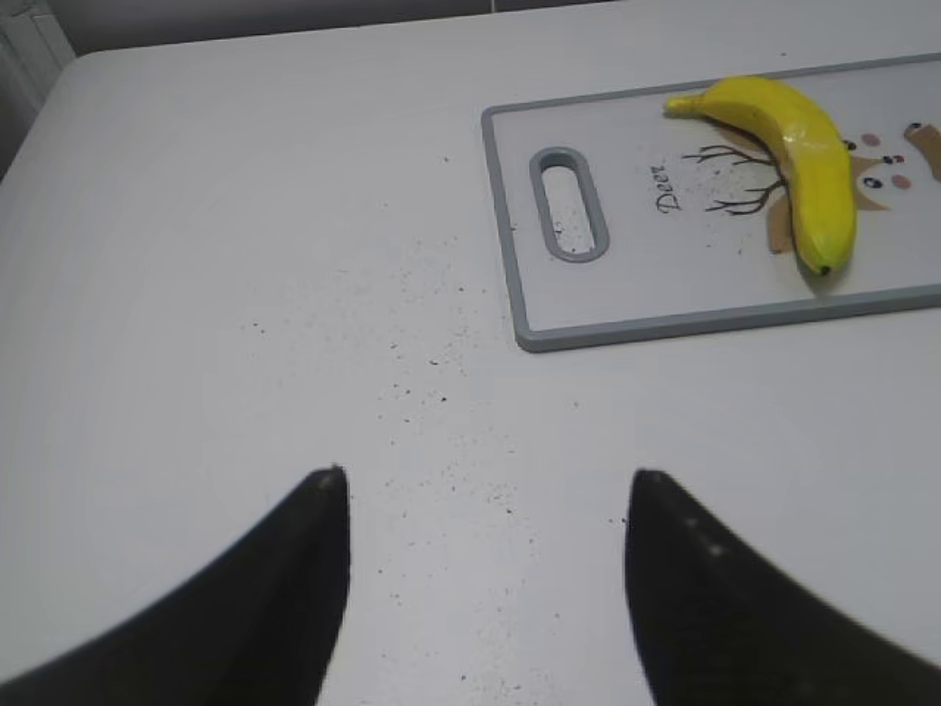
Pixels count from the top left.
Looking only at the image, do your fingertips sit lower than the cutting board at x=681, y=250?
yes
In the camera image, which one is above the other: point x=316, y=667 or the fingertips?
the fingertips
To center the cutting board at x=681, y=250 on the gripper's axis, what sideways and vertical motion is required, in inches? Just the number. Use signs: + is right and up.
4.8, -1.4
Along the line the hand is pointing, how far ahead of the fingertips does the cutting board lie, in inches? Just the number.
13.0
